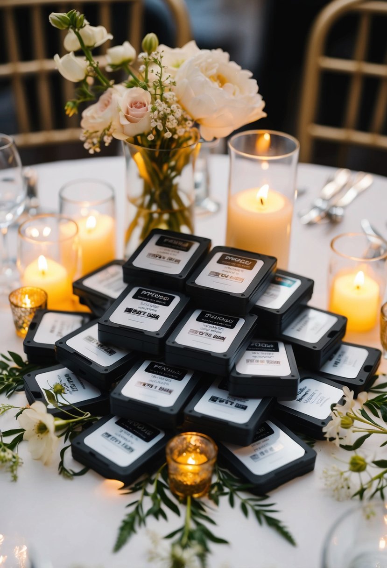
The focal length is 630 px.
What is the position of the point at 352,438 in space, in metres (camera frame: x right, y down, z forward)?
(0.23, 0.23, 0.93)

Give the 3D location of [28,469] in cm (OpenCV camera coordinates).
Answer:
(-23, 26, 89)

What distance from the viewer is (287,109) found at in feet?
12.1

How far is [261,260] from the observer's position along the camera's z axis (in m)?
1.08

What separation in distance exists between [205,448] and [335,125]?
2.93 meters

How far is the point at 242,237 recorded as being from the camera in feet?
3.92

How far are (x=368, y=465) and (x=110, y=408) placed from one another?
0.37m

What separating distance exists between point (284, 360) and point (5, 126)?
2.41 meters

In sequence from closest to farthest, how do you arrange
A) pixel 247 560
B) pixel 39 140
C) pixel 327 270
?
pixel 247 560
pixel 327 270
pixel 39 140

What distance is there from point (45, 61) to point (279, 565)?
1727 mm

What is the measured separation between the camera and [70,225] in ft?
3.98

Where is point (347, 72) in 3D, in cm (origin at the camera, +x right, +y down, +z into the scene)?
(49, -67, 202)

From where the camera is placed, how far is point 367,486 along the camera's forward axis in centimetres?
85

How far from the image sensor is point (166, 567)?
748 millimetres

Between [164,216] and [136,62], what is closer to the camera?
[164,216]

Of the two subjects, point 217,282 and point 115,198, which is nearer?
point 217,282

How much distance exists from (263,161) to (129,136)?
249 millimetres

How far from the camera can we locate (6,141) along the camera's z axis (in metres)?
1.26

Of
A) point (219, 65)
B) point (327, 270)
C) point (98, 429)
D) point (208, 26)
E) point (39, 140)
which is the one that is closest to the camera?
point (98, 429)

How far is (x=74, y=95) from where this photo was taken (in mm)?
2316

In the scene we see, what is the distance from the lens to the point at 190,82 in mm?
1038

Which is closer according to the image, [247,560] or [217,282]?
[247,560]

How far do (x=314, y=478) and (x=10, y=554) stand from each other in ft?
1.34
